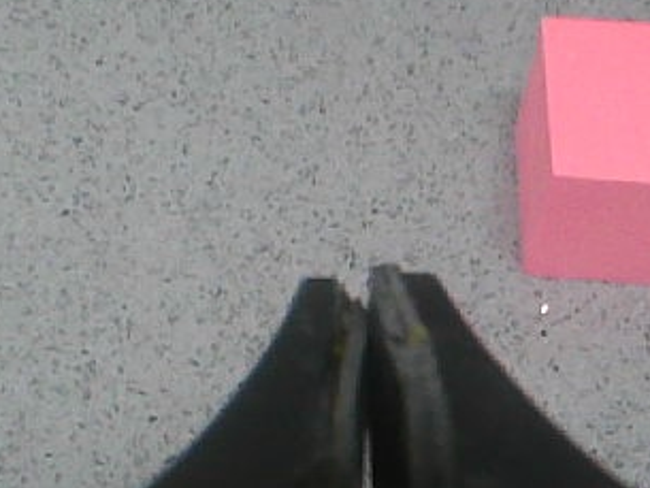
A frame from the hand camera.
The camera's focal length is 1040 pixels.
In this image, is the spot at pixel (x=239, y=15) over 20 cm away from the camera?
Yep.
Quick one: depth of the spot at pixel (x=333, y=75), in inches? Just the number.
15.1
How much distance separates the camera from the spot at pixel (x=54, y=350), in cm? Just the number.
33.1
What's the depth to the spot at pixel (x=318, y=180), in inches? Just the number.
14.2
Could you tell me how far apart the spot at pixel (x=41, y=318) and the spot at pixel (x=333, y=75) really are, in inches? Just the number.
5.2
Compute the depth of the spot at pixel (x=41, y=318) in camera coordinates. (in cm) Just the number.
33.6
